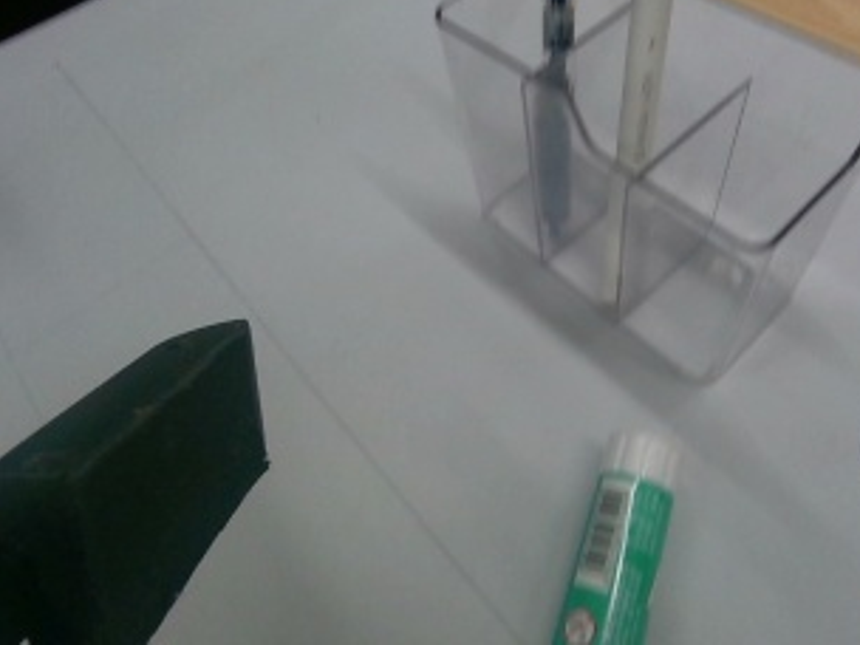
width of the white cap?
0.015 meters
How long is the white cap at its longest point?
0.021 meters
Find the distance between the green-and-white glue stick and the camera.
0.170 meters
